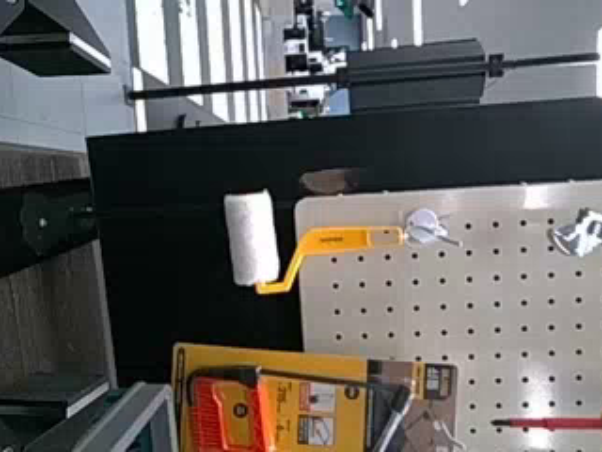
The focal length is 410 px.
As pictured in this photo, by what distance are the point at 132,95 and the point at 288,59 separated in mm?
5624

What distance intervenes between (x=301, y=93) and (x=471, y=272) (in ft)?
22.670

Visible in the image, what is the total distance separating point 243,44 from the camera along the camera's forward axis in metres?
4.630

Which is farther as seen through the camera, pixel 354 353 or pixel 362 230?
pixel 354 353

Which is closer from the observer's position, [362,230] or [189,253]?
[362,230]

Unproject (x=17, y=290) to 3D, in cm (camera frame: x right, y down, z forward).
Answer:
(-27.5, 6.3, 39.6)

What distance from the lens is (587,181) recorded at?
0.424 m

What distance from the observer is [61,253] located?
0.457m

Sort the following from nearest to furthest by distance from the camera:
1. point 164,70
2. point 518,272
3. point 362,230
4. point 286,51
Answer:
1. point 362,230
2. point 518,272
3. point 164,70
4. point 286,51

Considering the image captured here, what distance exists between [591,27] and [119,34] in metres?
3.000

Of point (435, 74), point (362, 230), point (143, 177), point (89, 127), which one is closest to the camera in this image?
point (362, 230)

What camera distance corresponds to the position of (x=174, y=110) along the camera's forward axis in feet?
9.123

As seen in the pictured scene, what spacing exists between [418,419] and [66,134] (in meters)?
1.720

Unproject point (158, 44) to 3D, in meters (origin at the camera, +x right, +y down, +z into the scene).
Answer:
(-0.893, -1.144, 2.556)

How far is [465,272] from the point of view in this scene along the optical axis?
436 millimetres

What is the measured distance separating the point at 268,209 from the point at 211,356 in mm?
160

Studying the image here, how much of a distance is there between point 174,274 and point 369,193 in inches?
10.36

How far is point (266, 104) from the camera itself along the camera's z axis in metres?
5.802

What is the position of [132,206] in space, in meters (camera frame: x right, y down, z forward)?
(-0.211, -0.025, 0.514)

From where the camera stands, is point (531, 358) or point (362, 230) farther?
point (531, 358)

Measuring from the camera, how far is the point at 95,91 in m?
1.853

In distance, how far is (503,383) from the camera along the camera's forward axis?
0.445m

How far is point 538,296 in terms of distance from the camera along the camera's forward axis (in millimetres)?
433
